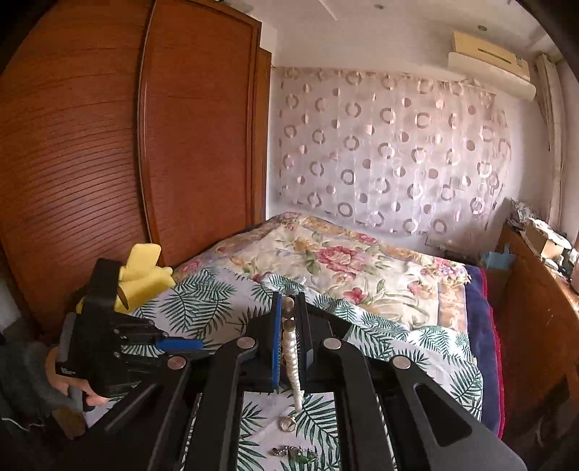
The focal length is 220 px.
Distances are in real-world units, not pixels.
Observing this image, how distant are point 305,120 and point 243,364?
2243 mm

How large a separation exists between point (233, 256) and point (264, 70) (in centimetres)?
186.4

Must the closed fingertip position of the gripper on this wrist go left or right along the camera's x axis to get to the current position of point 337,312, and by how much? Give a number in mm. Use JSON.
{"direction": "right", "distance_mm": 175}

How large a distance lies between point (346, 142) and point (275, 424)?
81.00 inches

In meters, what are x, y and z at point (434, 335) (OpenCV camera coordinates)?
(0.525, 0.329, 0.632)

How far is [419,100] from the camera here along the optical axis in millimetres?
1342

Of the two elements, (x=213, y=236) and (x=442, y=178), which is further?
(x=442, y=178)

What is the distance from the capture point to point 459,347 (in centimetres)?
57.6

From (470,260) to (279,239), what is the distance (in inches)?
67.54

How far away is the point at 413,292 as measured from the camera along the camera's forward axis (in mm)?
906

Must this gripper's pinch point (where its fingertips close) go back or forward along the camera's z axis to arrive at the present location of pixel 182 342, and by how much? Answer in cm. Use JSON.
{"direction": "forward", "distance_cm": 9.7}

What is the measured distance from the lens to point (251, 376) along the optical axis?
6.5 cm

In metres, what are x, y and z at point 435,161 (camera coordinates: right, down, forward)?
(1.234, -0.695, 1.485)

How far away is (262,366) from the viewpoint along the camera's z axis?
0.231 ft

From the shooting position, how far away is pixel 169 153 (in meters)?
0.831

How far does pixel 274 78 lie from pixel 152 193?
6.242 ft

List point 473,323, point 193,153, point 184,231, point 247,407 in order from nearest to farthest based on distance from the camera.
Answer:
point 247,407 → point 473,323 → point 193,153 → point 184,231

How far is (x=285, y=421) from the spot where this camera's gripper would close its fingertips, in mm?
226

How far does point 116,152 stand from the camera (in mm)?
623

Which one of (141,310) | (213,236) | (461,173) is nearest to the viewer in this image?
(141,310)

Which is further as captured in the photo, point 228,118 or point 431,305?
point 228,118

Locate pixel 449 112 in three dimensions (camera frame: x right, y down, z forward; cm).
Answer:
(133.6, -109.2, 123.5)

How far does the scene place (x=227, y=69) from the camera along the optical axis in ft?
2.936

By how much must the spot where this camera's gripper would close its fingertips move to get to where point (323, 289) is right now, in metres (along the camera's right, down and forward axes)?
(0.144, 0.154, 0.788)

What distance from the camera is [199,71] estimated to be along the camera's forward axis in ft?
2.519

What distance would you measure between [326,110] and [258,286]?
1.906 metres

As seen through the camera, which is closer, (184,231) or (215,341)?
(215,341)
